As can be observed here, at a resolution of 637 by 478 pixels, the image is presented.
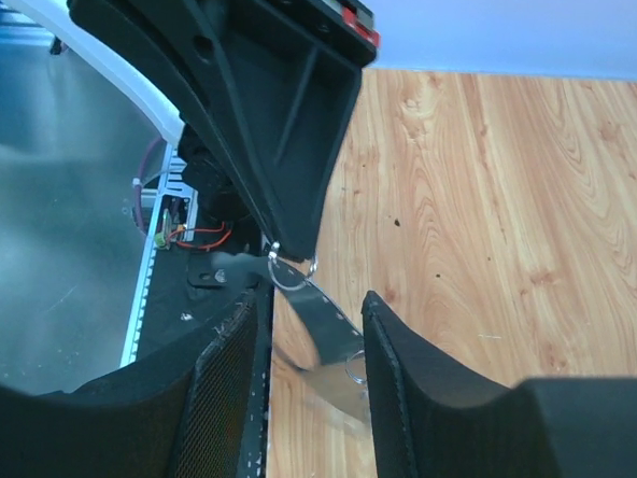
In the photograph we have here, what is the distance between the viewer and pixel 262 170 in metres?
0.165

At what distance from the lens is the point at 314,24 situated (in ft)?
0.564

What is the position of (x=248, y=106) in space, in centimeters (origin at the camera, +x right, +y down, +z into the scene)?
(-2.5, -4.8, 16.6)

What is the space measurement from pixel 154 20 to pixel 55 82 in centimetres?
53.5

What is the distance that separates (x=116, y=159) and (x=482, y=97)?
475mm

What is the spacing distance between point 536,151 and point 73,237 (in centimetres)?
54.7

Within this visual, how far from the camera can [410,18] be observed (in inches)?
25.44

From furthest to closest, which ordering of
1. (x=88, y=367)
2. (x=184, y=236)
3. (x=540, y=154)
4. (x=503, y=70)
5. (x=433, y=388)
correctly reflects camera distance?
(x=503, y=70) > (x=540, y=154) > (x=184, y=236) > (x=88, y=367) > (x=433, y=388)

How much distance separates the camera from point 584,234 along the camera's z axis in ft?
1.695

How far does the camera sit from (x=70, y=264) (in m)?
0.462

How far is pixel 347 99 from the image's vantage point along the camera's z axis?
7.37 inches

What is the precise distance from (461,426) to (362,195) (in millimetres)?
489

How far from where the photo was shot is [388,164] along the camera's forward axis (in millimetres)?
554

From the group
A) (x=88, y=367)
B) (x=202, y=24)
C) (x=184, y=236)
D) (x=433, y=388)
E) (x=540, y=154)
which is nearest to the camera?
(x=433, y=388)

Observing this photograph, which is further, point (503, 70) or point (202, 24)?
point (503, 70)

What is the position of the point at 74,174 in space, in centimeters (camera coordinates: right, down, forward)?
(-27.1, -7.1, 51.9)

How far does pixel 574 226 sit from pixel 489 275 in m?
0.131

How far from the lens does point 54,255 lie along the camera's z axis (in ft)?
1.528

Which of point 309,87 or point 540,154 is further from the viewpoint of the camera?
point 540,154

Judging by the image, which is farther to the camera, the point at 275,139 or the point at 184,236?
the point at 184,236

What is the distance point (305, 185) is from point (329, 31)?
0.059m

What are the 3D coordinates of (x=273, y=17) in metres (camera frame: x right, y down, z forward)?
(-0.016, -0.078, 0.164)

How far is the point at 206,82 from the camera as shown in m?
0.161
